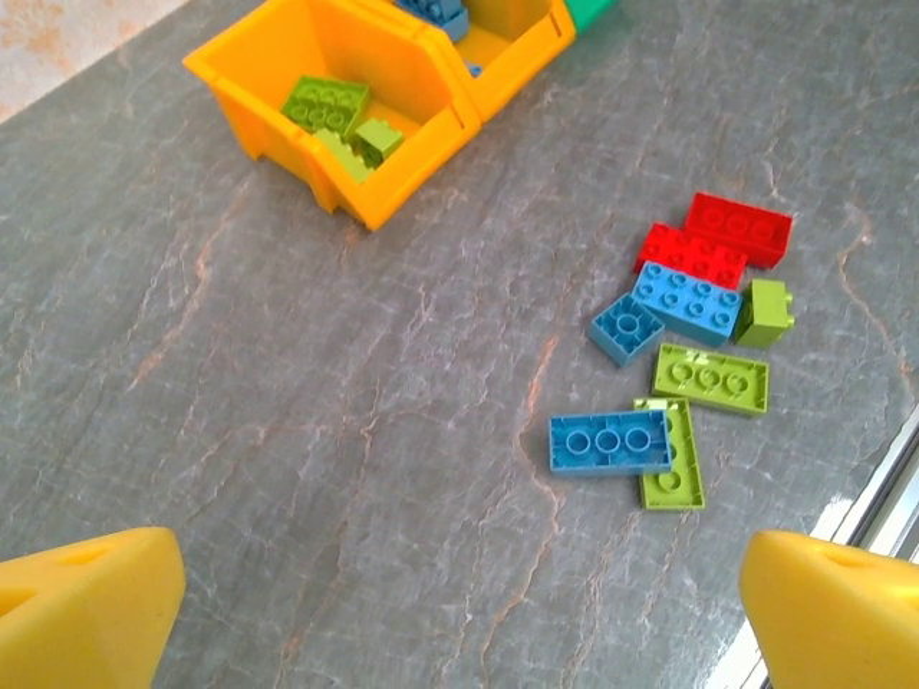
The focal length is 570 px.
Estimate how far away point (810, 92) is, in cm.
44.6
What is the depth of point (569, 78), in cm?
47.3
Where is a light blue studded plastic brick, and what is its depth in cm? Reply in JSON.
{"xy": [694, 307], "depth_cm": 35.1}
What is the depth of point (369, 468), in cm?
34.3
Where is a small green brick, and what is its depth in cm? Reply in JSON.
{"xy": [733, 383], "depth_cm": 34.1}
